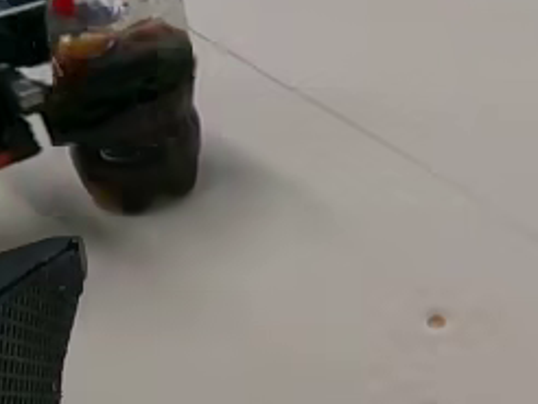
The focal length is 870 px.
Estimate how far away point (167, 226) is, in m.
0.386
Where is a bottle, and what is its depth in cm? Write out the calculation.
Pixel: (119, 99)
Edges: (50, 50), (190, 38)
Size in pixels = √((190 - 50)² + (50 - 38)²) = 141 px
True size ≈ 6.0 cm
Distance from the camera = focal length × true size / size in pixels = 870 × 6.0 / 141 = 37.0 cm
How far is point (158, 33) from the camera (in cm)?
37.0
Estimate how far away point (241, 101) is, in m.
0.491
